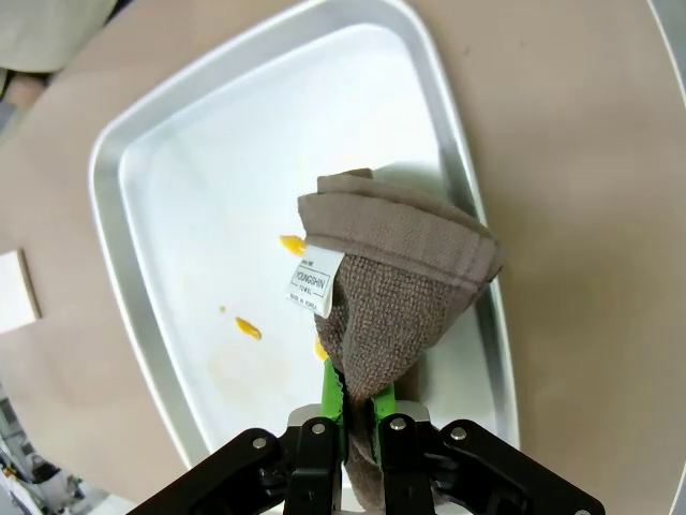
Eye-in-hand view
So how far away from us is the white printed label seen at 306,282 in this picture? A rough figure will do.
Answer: 13 cm or so.
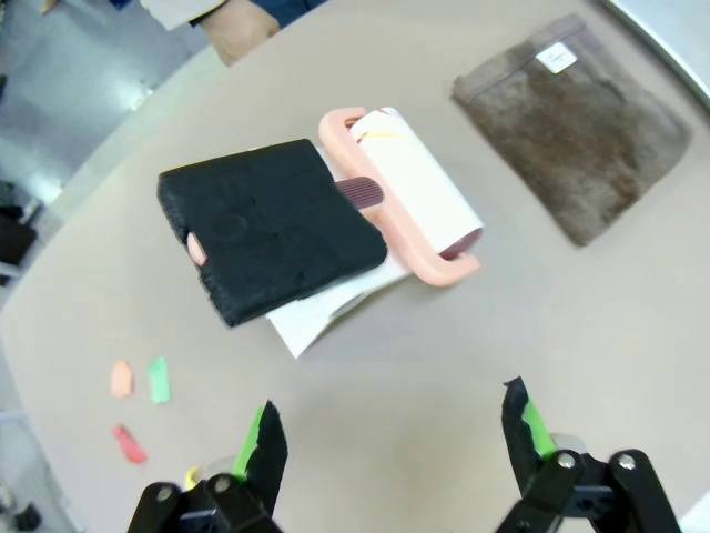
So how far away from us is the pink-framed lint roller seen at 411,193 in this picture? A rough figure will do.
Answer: 23 cm or so.
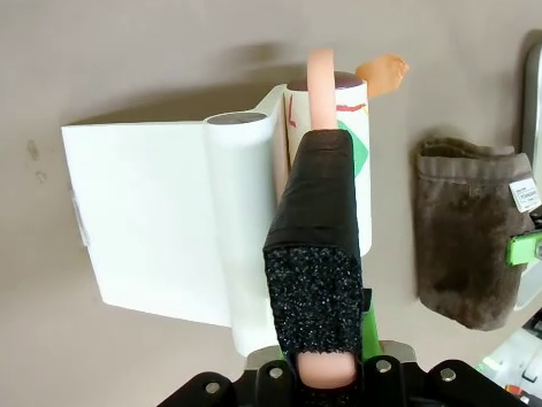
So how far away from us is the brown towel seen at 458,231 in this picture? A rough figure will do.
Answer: 32 cm or so.
